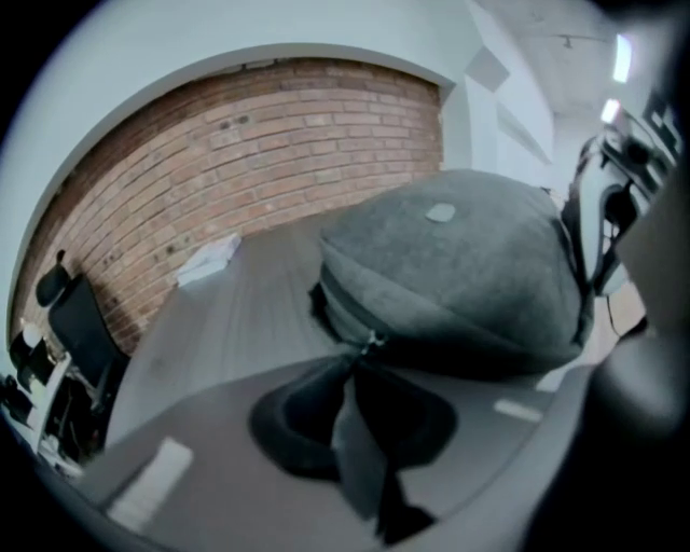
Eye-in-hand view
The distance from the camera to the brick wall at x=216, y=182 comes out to 447 millimeters.
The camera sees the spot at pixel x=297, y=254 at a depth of 356 millimeters.
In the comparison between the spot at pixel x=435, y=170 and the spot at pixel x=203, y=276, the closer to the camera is the spot at pixel x=203, y=276.
